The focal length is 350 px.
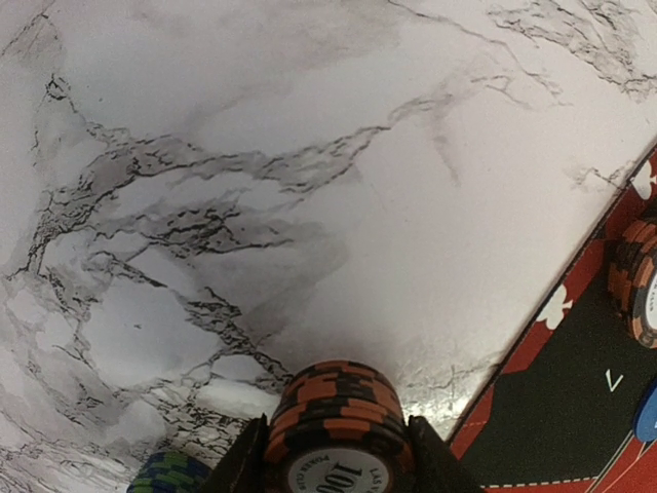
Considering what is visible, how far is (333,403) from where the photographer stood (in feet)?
0.26

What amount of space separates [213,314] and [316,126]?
6.4 centimetres

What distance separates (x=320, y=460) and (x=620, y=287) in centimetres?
10.7

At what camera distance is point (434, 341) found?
0.10 metres

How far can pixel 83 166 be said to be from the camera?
0.304 ft

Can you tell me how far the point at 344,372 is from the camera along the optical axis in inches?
3.82

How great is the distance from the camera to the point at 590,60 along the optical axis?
83 millimetres

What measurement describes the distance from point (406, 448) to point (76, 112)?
0.467ft

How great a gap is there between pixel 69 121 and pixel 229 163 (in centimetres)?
6.5

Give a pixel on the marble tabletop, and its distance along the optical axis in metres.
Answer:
[309,154], 0.092 metres

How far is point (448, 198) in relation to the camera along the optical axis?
0.09 m

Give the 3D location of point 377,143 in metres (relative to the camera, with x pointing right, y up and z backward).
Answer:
(0.012, 0.030, -0.091)

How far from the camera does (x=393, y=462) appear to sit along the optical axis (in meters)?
0.07

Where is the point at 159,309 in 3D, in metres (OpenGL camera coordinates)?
(-0.057, -0.018, -0.102)

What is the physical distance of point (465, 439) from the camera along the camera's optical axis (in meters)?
0.11

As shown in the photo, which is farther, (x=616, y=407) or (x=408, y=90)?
(x=616, y=407)

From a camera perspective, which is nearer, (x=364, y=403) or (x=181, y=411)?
(x=364, y=403)

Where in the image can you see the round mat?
(575, 410)
